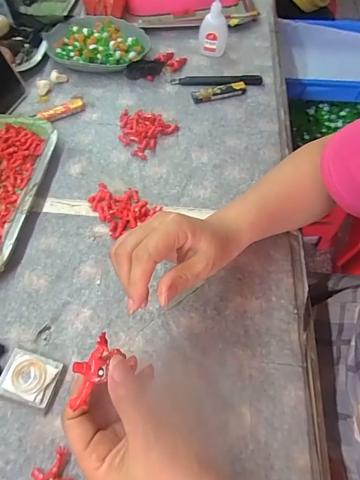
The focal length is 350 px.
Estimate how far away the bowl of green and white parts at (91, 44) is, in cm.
57.9
